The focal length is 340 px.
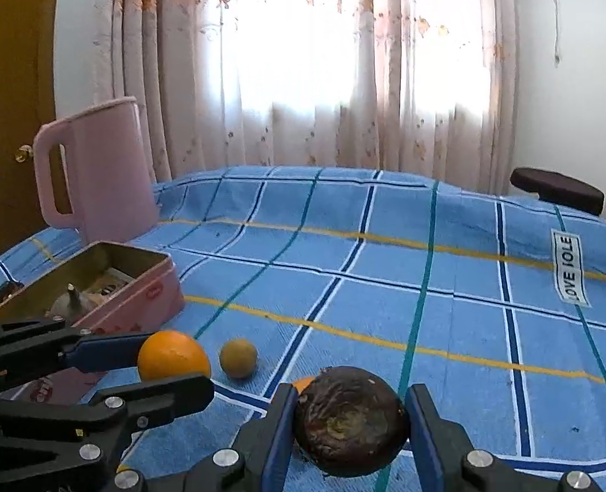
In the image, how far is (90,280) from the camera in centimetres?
33.8

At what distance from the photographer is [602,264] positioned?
25.9 cm

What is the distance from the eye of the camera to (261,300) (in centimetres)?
28.4

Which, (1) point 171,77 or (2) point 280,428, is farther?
(1) point 171,77

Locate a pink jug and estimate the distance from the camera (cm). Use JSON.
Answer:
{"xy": [96, 176], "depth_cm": 42.6}

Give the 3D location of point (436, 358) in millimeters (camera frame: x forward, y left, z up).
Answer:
(203, -87, -73)

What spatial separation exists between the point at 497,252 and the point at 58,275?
466 millimetres

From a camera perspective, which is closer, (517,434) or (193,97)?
(517,434)

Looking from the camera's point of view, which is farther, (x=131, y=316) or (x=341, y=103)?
(x=341, y=103)

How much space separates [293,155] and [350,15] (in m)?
0.680

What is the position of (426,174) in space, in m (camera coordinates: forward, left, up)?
(1.705, -0.637, 0.399)

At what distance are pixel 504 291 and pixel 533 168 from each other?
90.76 inches

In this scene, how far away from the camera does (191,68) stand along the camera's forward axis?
0.963m

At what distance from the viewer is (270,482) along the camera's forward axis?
68mm

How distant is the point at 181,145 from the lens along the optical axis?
106.4 centimetres

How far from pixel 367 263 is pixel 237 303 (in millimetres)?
131

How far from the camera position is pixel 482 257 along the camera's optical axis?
31.7 cm

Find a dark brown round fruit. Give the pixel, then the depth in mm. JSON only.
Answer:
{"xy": [351, 429], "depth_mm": 91}

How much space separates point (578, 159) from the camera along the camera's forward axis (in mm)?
1681
